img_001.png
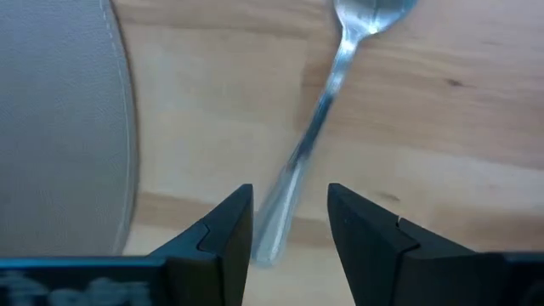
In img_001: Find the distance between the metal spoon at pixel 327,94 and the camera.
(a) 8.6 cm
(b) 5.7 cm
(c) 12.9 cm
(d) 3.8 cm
(c)

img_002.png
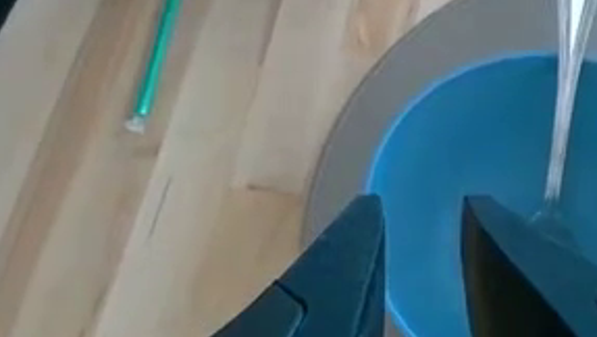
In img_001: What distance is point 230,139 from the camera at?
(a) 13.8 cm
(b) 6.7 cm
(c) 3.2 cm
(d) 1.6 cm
(a)

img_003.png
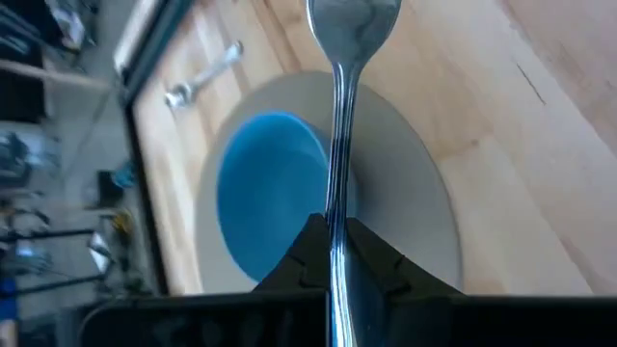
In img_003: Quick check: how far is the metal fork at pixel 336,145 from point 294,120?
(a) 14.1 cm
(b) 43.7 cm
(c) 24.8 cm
(a)

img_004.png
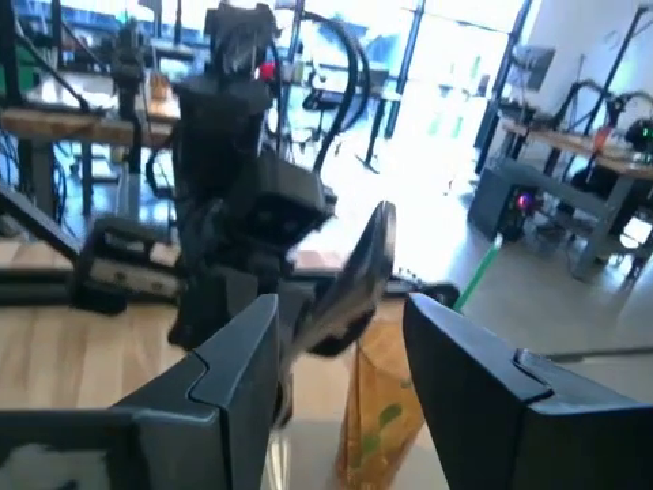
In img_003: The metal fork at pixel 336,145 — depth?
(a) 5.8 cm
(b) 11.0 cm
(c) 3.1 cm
(b)

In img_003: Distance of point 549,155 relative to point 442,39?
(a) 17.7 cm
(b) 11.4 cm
(b)

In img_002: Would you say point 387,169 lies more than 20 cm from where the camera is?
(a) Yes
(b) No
(a)

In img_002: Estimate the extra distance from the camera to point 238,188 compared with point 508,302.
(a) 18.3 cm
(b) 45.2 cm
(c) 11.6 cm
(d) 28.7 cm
(d)

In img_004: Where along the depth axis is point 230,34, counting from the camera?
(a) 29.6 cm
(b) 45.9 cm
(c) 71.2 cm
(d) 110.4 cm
(a)

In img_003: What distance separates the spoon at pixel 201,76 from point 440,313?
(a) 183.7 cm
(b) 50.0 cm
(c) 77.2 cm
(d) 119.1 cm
(b)

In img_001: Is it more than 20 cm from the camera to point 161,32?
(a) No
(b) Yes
(a)

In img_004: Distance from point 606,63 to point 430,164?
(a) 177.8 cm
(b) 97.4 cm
(a)

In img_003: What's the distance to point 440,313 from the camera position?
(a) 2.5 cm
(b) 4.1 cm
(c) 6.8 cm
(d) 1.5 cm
(b)

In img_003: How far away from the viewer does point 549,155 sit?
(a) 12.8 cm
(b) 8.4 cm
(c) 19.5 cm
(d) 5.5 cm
(c)

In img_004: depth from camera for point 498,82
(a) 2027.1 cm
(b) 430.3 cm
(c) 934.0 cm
(b)

